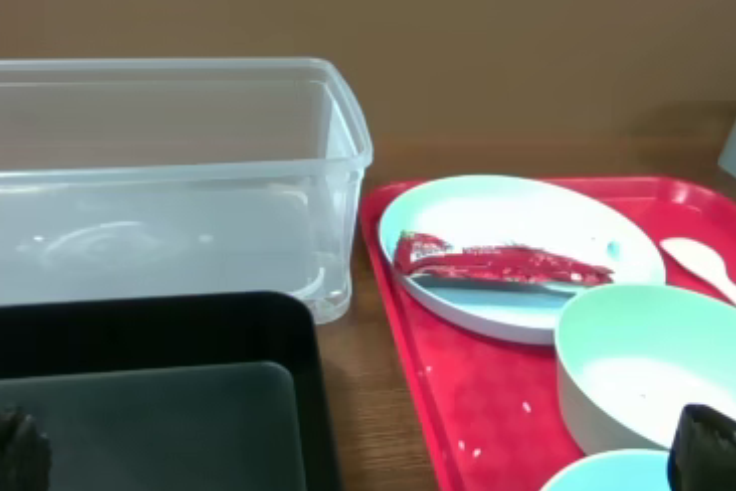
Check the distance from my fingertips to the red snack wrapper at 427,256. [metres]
0.310 metres.
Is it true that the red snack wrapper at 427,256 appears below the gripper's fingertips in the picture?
No.
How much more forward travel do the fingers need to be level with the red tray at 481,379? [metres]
0.203 metres.
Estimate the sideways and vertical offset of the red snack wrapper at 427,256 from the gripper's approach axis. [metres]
0.042 metres right, 0.132 metres down.
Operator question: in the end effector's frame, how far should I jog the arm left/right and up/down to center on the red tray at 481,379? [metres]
0.066 metres right, 0.164 metres down.
